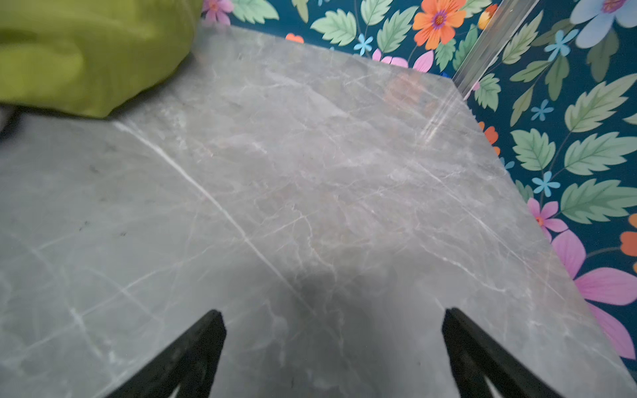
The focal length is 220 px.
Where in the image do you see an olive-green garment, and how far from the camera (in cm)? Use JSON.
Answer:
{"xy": [87, 52], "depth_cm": 15.8}

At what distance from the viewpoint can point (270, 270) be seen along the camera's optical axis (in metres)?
0.165

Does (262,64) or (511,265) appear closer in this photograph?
(511,265)

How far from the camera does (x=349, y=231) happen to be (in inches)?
7.81

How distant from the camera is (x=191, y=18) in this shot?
23.6cm

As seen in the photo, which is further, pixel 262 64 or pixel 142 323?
pixel 262 64

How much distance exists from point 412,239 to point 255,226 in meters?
0.141

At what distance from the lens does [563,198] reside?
0.296 meters

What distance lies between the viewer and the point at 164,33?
8.13 inches

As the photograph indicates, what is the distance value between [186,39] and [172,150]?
0.124 metres

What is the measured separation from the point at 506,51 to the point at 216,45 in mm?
476

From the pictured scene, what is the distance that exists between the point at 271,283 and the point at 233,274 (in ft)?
0.090

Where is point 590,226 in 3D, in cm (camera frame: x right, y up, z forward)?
(30.8, -3.9, 26.7)

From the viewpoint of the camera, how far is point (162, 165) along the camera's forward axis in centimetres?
18.9

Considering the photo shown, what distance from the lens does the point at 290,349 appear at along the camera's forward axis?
14.2cm

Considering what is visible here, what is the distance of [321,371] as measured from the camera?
13.9 centimetres

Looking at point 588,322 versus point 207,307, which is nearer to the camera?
point 207,307

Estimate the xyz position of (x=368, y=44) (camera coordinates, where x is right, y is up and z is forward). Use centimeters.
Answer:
(6.5, 25.5, 41.2)
